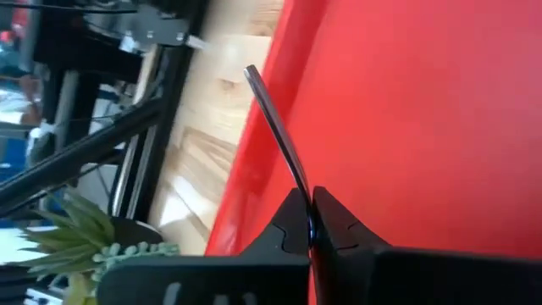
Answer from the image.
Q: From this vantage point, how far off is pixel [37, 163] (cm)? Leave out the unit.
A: 29.1
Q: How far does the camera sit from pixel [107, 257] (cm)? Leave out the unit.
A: 25.8
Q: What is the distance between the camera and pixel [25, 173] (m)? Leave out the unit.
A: 0.286
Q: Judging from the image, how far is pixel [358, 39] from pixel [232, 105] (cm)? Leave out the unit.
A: 12.8
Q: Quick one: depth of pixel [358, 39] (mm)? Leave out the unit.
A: 160
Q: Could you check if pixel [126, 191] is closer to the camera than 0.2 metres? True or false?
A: False.
